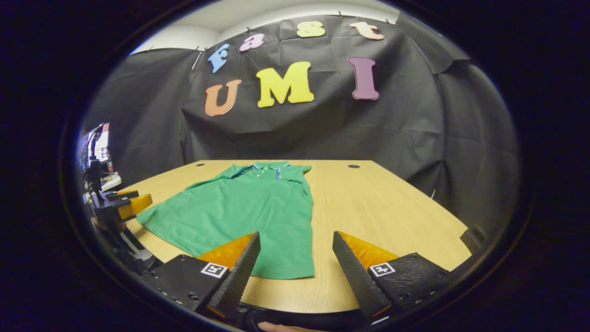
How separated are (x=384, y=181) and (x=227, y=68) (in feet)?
4.277

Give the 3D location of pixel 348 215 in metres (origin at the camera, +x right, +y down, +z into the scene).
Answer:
(0.107, 0.106, 0.276)

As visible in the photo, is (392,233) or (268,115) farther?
(268,115)

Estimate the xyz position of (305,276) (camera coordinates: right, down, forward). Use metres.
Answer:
(0.011, 0.153, 0.139)

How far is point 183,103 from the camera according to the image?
0.826 metres

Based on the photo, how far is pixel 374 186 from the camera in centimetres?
40.6

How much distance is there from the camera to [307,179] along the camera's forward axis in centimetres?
49.5

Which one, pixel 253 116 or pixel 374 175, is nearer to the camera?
pixel 374 175

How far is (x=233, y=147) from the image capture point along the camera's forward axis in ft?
2.960

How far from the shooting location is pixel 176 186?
41.9 centimetres

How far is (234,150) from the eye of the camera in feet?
2.980

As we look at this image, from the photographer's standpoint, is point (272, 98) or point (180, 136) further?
point (180, 136)

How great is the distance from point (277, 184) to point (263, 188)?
5.0cm

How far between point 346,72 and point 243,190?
2.669ft

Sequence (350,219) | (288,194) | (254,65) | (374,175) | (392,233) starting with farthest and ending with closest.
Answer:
(254,65)
(374,175)
(288,194)
(350,219)
(392,233)

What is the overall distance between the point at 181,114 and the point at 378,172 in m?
1.418

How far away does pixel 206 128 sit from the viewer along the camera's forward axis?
0.880 m

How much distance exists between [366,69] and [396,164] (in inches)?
24.21

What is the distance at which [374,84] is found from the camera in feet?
1.883

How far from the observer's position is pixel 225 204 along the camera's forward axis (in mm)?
328

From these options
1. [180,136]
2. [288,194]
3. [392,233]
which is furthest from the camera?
[180,136]

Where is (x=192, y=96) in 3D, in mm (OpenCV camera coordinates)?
(-853, -687, 828)

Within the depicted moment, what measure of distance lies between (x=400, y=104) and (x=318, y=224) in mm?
780
